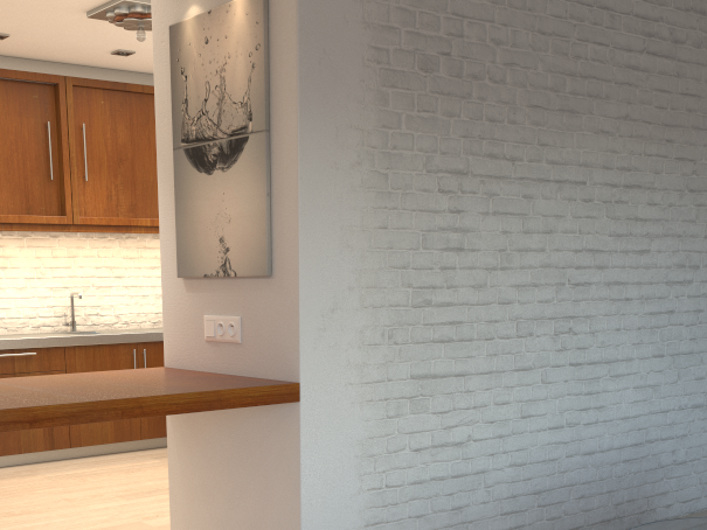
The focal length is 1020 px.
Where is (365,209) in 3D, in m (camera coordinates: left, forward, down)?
(-0.04, 4.07, -0.20)

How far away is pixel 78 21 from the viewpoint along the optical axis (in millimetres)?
6477

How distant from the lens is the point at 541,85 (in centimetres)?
473

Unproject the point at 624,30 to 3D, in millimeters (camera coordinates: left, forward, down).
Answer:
(-1214, 5108, -1016)

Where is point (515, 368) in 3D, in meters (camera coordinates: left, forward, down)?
(-0.73, 4.66, 0.46)

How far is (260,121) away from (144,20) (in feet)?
8.02

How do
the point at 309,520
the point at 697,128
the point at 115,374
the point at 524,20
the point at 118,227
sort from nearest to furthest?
the point at 309,520 → the point at 115,374 → the point at 524,20 → the point at 697,128 → the point at 118,227

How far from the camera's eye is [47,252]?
7917mm

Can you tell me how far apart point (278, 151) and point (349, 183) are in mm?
295

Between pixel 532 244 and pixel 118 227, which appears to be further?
pixel 118 227

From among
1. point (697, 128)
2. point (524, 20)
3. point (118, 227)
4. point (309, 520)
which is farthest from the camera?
point (118, 227)

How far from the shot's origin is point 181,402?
3504 mm

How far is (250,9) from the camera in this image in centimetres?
403

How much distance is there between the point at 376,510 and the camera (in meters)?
4.10

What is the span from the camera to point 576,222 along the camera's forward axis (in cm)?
491

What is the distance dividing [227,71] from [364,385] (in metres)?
1.31

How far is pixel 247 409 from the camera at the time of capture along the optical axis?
4.11m

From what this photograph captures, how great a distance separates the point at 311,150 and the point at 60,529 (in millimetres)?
2616

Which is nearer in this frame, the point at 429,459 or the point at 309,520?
the point at 309,520

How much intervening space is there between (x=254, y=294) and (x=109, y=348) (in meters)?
3.81

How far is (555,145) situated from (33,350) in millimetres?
4086

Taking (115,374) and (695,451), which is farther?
(695,451)

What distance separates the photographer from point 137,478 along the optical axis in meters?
6.65
